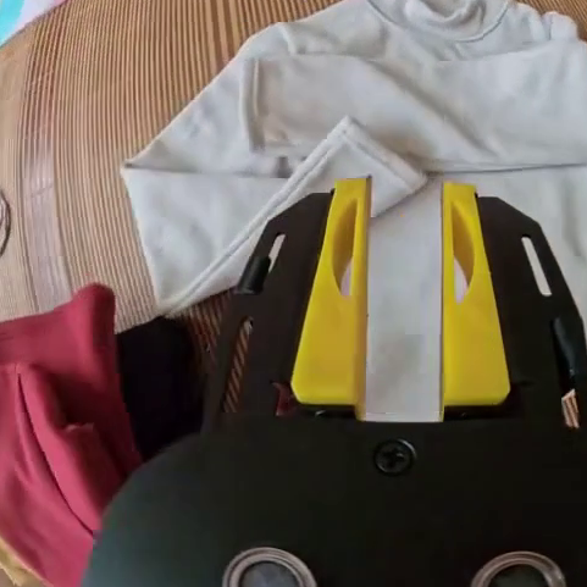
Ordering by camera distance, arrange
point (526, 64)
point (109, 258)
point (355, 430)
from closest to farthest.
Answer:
point (355, 430) < point (526, 64) < point (109, 258)

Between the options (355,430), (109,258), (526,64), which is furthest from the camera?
(109,258)

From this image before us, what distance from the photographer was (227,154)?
36.8 cm

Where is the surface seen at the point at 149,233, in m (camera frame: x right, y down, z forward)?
(-0.170, -0.059, 0.394)

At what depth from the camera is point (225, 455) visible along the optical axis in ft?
0.204

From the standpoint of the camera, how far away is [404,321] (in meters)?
0.358

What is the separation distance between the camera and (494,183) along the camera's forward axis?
1.084 ft

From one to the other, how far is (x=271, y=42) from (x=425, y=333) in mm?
379

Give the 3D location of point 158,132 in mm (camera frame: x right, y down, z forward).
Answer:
(-186, -188, 407)

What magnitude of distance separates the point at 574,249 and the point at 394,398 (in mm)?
276

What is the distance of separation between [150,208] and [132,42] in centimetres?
26.7

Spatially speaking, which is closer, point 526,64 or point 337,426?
point 337,426

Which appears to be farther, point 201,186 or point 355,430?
point 201,186

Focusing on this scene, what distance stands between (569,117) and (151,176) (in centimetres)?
52.4

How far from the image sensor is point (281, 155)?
348 millimetres

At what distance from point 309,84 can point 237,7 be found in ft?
0.628

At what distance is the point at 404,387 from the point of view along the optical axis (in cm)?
37.1

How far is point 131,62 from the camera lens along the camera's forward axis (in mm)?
410

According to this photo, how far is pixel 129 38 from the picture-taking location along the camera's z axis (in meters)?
0.410

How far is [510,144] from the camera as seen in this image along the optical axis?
12.44 inches

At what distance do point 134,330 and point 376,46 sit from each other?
433mm

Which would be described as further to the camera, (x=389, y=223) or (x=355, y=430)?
(x=389, y=223)

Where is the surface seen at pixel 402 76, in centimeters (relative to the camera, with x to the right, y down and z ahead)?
(11.4, -24.6, 32.5)
